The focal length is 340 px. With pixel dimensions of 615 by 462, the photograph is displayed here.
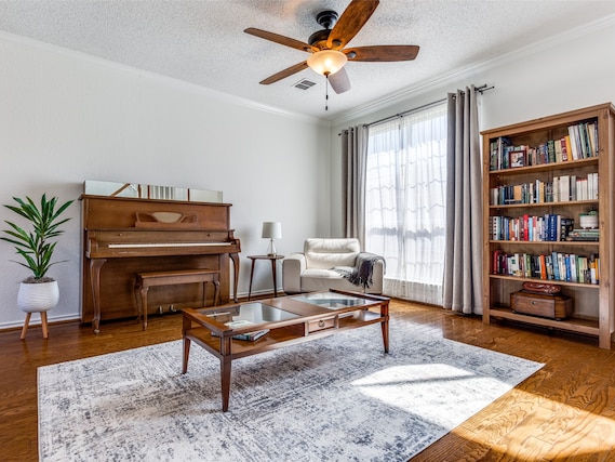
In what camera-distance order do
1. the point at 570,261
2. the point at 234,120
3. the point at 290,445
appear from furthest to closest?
the point at 234,120 > the point at 570,261 > the point at 290,445

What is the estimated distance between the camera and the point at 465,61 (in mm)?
3768

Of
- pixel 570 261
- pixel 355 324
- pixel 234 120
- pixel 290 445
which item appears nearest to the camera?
pixel 290 445

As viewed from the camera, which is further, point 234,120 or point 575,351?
point 234,120

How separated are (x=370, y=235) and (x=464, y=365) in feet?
9.25

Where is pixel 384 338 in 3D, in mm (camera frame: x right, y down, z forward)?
(563, 790, 2547)

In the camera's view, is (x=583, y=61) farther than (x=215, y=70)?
No

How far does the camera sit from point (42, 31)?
302cm

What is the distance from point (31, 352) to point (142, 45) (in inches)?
114

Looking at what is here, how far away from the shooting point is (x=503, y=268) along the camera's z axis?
11.5 ft

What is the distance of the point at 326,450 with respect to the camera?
143cm

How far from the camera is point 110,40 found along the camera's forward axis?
3178 mm

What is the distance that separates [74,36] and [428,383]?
4123 millimetres

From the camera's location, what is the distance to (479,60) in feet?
12.3

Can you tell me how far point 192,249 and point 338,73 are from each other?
89.9 inches

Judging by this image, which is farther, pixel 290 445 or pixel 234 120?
pixel 234 120

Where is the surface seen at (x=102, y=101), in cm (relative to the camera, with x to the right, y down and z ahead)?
(-223, -141, 360)

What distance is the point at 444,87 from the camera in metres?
4.21

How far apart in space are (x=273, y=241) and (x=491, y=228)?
2821mm

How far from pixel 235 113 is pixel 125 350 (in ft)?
10.8

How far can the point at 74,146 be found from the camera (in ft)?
11.3

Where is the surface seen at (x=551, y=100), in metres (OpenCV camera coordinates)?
(2.35, -1.26, 3.39)

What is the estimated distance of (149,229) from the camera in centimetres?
352
